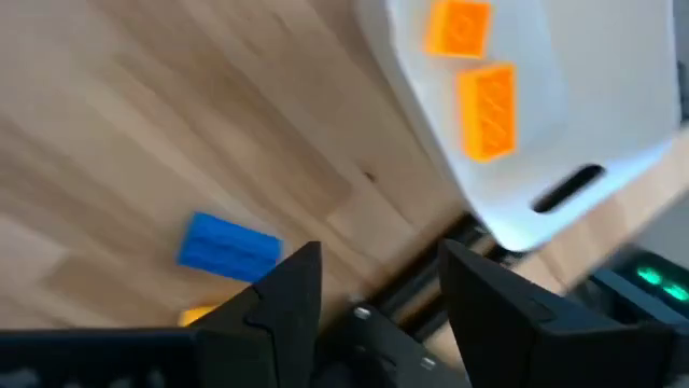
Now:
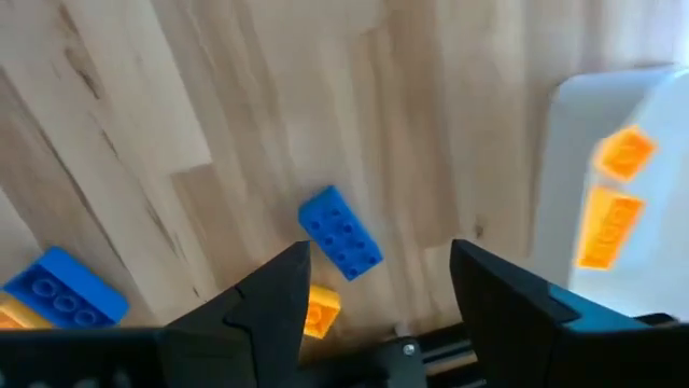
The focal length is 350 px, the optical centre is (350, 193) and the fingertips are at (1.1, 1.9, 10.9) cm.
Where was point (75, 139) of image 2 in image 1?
out of view
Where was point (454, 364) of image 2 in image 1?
[418, 305]
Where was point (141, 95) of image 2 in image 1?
out of view
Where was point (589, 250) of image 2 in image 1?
[482, 141]
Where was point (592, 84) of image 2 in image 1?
out of view
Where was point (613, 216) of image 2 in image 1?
[487, 96]
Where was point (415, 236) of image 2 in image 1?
[308, 212]
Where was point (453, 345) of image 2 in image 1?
[408, 285]
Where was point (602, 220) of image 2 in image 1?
[476, 106]
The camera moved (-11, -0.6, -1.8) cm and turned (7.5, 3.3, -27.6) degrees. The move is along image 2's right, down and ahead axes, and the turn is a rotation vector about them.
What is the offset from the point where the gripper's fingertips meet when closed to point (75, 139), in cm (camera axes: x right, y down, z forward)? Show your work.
Match in image 1: out of view, so can't triangulate
Depth by eye ≈ 21.8 cm
Right of the camera ≈ -17.3 cm
Down from the camera ≈ -3.4 cm
Offset = (right, down, depth) - fingertips = (-17.3, -3.4, 21.8) - (1.1, 1.9, 10.9) = (-18.4, -5.3, 10.9) cm
Is that point where the fingertips would close? no
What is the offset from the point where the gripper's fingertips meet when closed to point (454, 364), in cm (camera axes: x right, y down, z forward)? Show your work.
Match in image 1: (418, 305)
Lens distortion: small
With the camera's turn undone = (418, 305) rotated by (-7.5, -3.3, 27.6) degrees = (328, 371)
Disparity in x = 328 - 454 = -126 px
Pixels from centre = 328 - 350 = -22 px
Depth = (focal length · move right - pixels from centre · move ahead) / disparity = (350 · (-11) - (-22) · (-1.8)) / (-126) = (-3850 - 39.6) / (-126) = -3889.6 / (-126) = 30.9 cm
Right of the camera ≈ 9.3 cm
Down from the camera ≈ 15.2 cm
Offset = (right, down, depth) - fingertips = (9.3, 15.2, 30.9) - (1.1, 1.9, 10.9) = (8.2, 13.3, 20.0) cm
Is that point where the fingertips would close? no
